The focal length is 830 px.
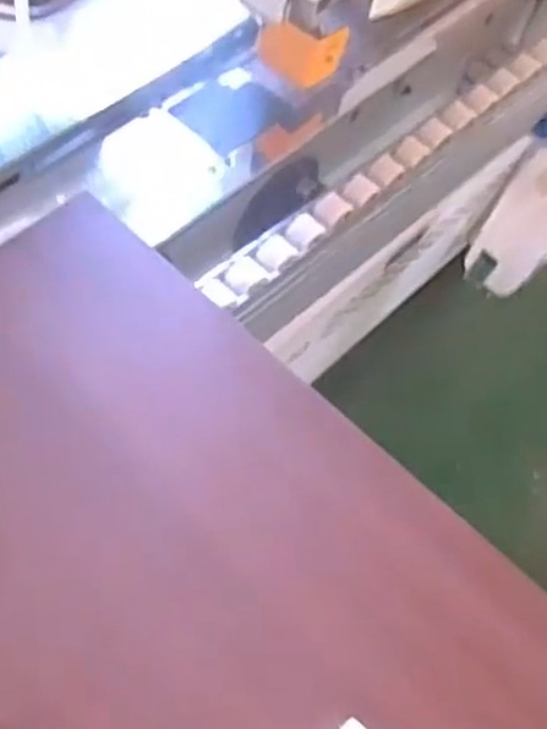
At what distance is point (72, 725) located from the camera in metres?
0.492

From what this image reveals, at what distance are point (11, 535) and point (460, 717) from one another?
0.320 metres

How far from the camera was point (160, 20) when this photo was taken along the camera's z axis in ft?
5.301

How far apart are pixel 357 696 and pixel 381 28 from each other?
66.6 centimetres

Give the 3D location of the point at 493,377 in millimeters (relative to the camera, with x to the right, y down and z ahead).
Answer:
(456, 30, 1827)

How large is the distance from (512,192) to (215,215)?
2.928 feet

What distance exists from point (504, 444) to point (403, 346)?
0.292m

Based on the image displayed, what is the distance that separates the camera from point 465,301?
184.2cm

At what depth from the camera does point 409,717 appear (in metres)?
0.539

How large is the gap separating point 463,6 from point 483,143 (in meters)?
0.184

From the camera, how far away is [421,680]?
552 mm

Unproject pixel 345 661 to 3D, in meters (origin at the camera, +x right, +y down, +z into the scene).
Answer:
(0.045, 0.193, 0.543)

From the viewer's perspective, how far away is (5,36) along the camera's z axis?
2.024 m

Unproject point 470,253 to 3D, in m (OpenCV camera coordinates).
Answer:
(0.379, -0.216, 1.702)

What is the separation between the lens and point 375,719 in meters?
0.532

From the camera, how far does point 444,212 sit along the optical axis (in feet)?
5.143

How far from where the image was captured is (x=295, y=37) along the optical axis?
2.572 feet
